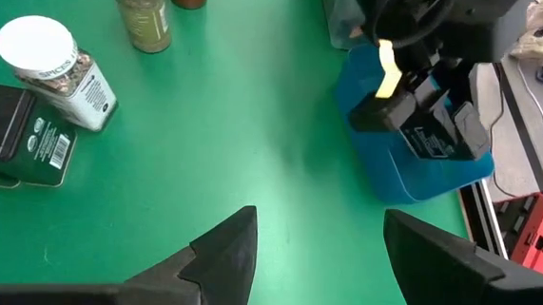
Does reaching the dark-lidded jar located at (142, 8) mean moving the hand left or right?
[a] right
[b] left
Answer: b
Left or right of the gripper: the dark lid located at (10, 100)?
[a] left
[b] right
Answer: a
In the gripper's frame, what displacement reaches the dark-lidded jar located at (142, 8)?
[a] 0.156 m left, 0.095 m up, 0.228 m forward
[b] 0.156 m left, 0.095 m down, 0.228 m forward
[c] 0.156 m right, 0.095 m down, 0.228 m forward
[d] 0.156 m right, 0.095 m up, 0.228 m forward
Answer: a
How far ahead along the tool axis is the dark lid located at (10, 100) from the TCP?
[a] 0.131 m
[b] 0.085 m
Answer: a
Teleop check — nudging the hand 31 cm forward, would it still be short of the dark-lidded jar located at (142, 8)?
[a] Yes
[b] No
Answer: b
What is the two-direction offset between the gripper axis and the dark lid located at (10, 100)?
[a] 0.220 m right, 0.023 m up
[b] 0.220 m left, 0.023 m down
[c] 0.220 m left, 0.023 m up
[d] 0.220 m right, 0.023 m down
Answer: c
